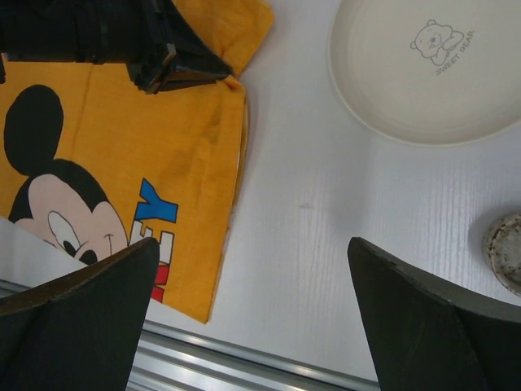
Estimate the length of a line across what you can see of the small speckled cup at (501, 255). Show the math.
Physical size ≈ 5.6 cm
Edges: (501, 218), (501, 283)
Size in pixels = 283 - 218 = 65 px
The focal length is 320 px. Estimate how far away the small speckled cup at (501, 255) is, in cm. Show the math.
Distance = focal length · physical size / size in pixels = 320 · 5.6 / 65 = 27.6 cm
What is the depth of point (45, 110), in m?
0.487
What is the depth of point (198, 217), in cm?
39.3
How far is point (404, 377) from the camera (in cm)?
9.4
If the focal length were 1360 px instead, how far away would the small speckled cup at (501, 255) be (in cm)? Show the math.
Distance = focal length · physical size / size in pixels = 1360 · 5.6 / 65 = 117.2 cm
